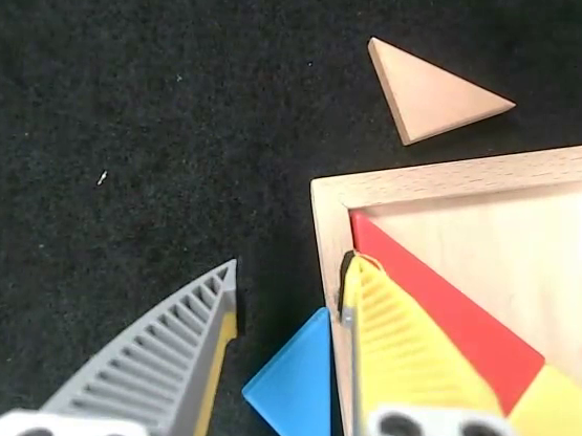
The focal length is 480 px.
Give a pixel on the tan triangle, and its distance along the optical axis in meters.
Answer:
(434,92), 0.149 meters

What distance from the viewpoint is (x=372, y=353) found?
0.096m

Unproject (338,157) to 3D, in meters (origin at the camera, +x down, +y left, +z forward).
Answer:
(-0.019, -0.015, 0.152)

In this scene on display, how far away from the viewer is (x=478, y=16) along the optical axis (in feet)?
0.525

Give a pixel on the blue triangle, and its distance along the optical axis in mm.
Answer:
(293, 387), 135 mm

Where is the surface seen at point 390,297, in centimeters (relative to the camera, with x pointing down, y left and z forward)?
(1.8, -2.3, 11.3)

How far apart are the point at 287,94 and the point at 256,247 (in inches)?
1.99

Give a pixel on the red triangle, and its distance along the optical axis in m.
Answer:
(465, 312), 0.139 m

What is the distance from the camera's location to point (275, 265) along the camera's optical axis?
14.7 centimetres

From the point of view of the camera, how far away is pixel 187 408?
0.084 m

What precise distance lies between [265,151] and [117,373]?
85 mm

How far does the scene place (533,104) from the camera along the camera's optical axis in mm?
158

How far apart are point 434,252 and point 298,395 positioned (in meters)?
0.058

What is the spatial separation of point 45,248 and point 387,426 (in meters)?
0.116

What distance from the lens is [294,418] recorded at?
13.4cm

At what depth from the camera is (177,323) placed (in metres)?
0.102

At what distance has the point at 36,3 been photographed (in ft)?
0.498
